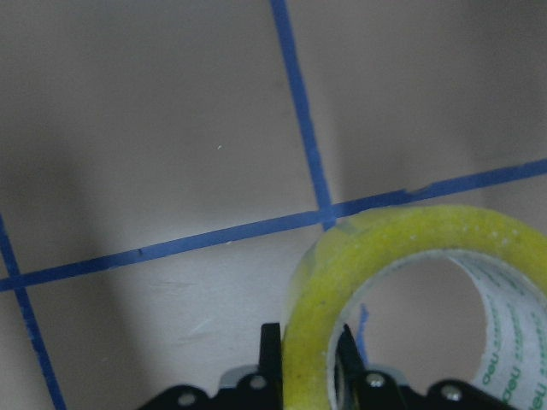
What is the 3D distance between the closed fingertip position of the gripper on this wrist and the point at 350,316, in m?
0.125

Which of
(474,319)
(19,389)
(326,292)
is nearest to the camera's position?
(326,292)

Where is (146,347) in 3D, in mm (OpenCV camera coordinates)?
(-97, 106, 299)

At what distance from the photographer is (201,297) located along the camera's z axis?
0.944 ft

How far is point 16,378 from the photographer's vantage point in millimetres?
314

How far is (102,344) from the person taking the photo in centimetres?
30.2

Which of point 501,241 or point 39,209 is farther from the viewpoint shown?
point 39,209

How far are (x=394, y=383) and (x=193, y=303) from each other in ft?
0.663

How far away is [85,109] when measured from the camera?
275 mm

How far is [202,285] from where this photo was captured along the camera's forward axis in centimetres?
28.6

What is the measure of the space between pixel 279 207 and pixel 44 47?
0.194m

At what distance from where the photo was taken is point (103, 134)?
27.6 centimetres

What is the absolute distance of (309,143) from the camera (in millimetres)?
262

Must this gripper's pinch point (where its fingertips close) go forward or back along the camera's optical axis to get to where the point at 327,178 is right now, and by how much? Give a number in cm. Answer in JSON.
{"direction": "forward", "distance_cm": 10.4}

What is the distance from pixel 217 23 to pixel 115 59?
7.3 centimetres

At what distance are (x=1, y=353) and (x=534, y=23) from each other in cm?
44.4

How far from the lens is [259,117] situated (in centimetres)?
26.3

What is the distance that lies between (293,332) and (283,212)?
148mm

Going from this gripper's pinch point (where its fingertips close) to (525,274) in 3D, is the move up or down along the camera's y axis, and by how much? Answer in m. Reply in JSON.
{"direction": "up", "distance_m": 0.035}

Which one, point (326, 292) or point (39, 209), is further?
point (39, 209)

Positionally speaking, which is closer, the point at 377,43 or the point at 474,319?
the point at 377,43

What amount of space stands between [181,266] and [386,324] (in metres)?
0.150

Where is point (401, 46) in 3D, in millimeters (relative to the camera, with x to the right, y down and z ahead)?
(79, -100, 248)

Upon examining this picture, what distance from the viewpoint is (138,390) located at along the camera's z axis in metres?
0.305

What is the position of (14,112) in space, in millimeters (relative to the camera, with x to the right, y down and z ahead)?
(-185, -67, 280)

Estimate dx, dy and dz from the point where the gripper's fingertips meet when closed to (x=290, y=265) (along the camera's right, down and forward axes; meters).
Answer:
(-0.001, -0.017, 0.116)

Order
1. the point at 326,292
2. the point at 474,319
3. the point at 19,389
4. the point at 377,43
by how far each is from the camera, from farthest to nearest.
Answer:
1. the point at 19,389
2. the point at 474,319
3. the point at 377,43
4. the point at 326,292
